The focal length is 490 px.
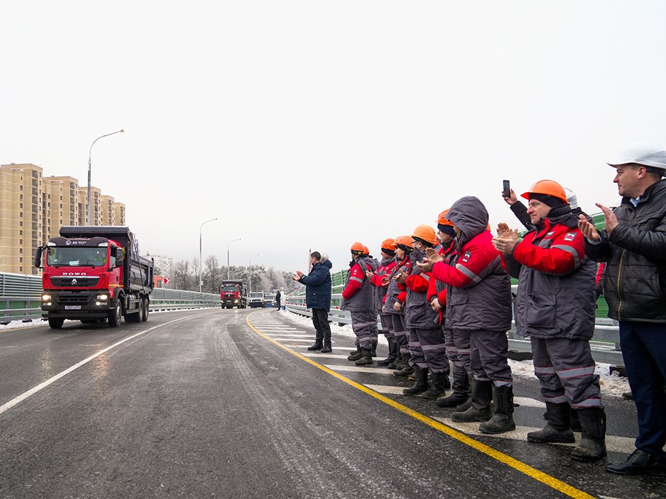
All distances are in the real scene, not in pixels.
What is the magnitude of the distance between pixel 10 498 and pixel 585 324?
156 inches

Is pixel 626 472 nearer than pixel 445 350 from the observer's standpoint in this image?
Yes

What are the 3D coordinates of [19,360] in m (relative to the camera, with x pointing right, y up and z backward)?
(-5.42, -1.91, -8.50)

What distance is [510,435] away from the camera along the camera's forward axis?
413cm

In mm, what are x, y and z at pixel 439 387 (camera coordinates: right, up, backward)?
(1252, -1618, -5781)

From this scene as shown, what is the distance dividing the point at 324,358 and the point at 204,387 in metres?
3.12

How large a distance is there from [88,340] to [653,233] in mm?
12169

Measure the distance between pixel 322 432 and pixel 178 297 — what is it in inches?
1664

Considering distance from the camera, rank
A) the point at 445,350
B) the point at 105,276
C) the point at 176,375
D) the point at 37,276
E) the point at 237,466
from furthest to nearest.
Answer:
the point at 37,276 → the point at 105,276 → the point at 176,375 → the point at 445,350 → the point at 237,466

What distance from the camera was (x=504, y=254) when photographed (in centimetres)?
434

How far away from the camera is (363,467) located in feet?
10.9

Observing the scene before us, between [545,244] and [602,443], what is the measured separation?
4.98ft

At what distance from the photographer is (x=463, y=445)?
385 cm

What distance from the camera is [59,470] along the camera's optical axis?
332cm

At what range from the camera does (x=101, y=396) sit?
5617 millimetres

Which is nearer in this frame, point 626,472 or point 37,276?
point 626,472

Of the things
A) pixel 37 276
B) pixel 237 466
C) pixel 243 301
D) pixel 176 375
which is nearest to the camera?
pixel 237 466

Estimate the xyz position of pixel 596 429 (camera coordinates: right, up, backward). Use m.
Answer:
(1.90, -1.30, -3.55)

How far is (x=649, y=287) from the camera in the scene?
10.4 ft

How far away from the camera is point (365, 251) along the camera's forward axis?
919 centimetres

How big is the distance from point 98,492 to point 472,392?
3.26 m

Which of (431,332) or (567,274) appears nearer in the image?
(567,274)

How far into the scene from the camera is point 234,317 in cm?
2583
